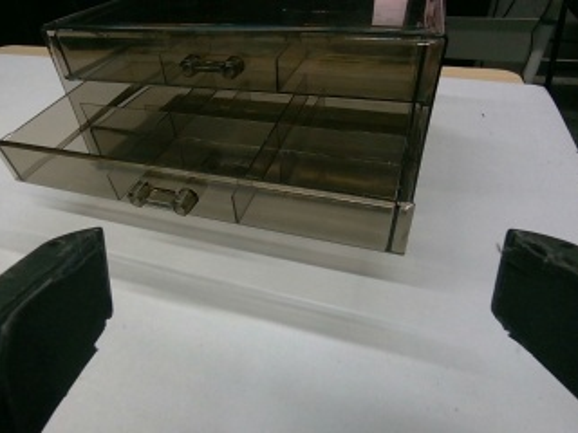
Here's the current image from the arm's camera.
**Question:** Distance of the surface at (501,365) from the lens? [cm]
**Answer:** roughly 17 centimeters

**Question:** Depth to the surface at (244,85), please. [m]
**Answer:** roughly 0.22 meters

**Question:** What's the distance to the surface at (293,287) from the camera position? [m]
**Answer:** roughly 0.21 meters

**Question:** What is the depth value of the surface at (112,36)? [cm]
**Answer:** roughly 22 centimeters

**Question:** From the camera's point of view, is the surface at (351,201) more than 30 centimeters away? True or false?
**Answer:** false

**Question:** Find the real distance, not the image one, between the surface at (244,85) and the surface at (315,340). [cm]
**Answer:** roughly 14 centimeters

